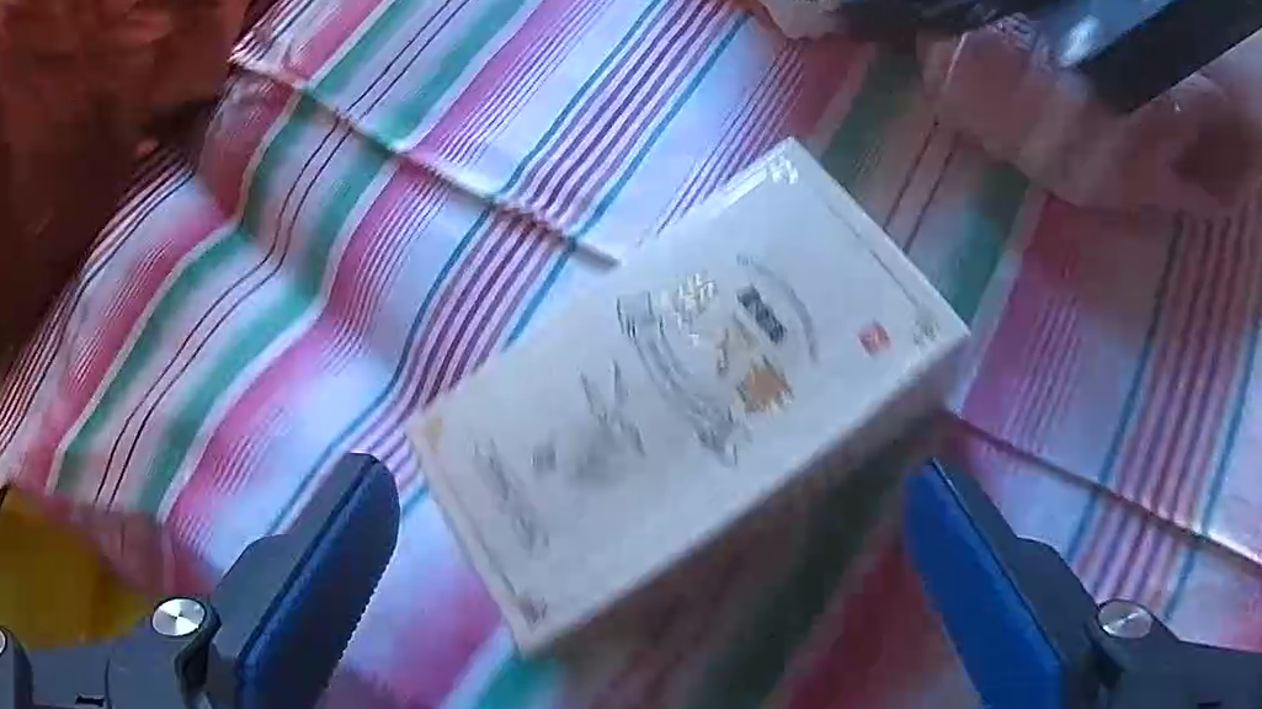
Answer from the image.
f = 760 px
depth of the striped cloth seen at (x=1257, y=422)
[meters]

0.143

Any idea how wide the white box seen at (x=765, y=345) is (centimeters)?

5.1

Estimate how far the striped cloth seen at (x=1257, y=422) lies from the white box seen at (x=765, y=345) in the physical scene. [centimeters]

13.7

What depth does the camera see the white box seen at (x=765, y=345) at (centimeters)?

12.9

